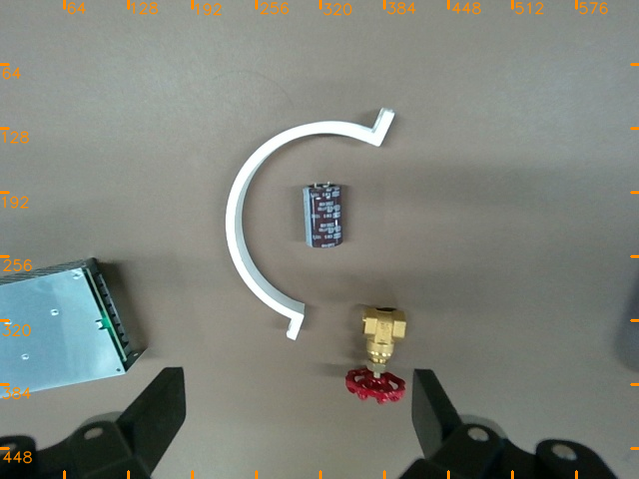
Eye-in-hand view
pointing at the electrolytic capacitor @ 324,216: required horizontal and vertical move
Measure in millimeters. right 12 mm, up 72 mm
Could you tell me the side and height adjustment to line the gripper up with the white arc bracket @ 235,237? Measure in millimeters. left 58 mm, up 55 mm
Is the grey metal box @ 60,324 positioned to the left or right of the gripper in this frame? left
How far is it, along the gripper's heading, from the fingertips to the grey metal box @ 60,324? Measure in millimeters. 147 mm
